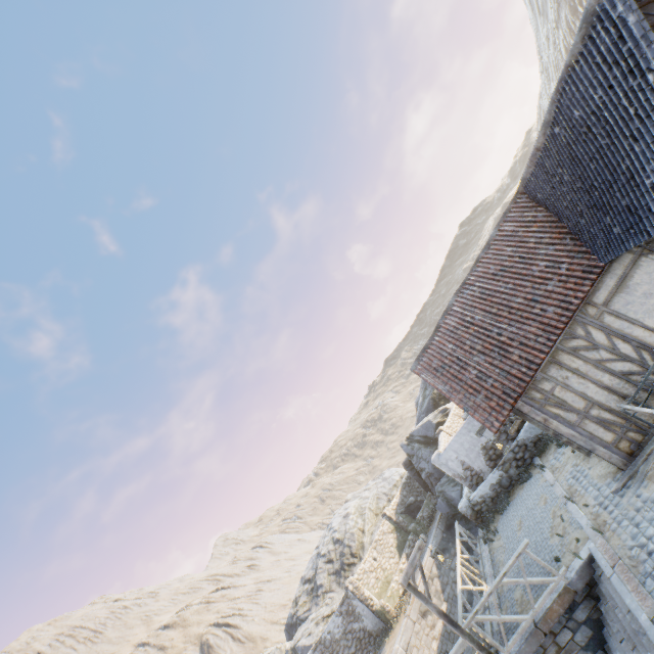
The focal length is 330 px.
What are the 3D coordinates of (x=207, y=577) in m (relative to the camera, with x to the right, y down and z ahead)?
(-27.24, 57.40, 74.81)

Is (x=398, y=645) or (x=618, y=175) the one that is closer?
(x=618, y=175)

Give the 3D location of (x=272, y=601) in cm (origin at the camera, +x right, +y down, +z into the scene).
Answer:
(-871, 4374, 5212)

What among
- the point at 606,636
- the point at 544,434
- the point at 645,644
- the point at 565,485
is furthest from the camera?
the point at 544,434

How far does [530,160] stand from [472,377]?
22.9 feet

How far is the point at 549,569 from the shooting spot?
8.18m

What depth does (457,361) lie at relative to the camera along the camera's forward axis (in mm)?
11328

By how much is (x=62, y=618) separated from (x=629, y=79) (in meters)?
115

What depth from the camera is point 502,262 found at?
37.7 feet

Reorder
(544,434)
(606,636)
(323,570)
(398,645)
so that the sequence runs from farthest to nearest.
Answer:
(323,570)
(398,645)
(544,434)
(606,636)

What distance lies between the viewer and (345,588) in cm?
2061

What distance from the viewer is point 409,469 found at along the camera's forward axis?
27875 millimetres

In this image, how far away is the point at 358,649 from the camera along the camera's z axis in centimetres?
1972

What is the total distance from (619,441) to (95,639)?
3676 inches

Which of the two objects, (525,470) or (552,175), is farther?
(525,470)

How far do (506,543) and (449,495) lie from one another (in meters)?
10.7

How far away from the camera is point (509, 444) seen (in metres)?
14.7

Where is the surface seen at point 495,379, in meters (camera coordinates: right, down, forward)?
(5.06, 1.58, 9.84)

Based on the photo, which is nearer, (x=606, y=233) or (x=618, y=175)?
(x=618, y=175)

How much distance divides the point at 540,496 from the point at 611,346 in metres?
6.40

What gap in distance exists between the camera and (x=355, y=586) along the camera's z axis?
20625 millimetres

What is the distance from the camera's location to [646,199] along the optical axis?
630 centimetres

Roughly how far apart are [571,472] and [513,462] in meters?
3.80
